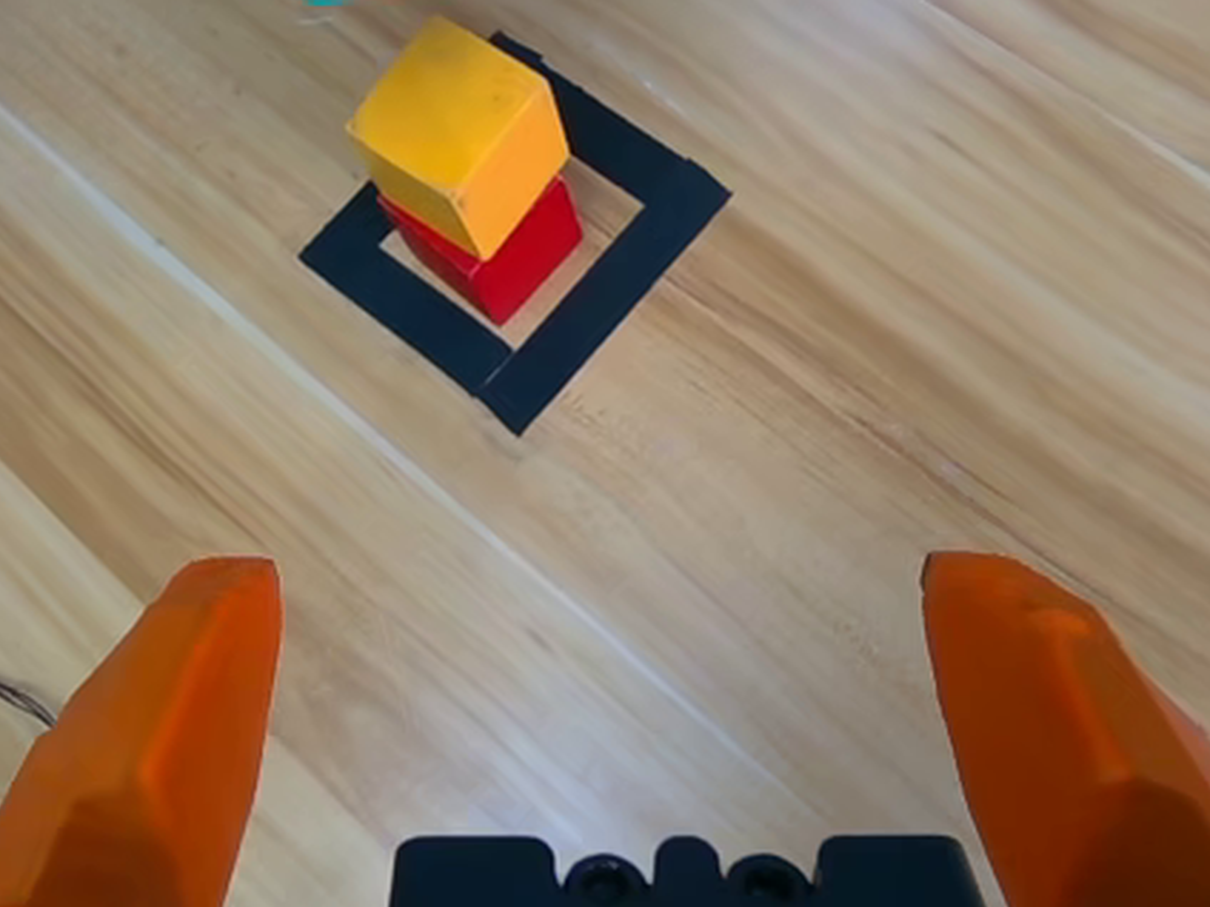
To grasp the yellow cube @ 460,138, what opening width is needed? Measure in inches. Reply in plain English. -> To fit around the yellow cube @ 460,138, the fingers should spread 2.0 inches.
Is the red cube @ 497,280 or the yellow cube @ 460,138 the nearer one? Reply in plain English. -> Of the red cube @ 497,280 and the yellow cube @ 460,138, the lower depth value goes to the yellow cube.
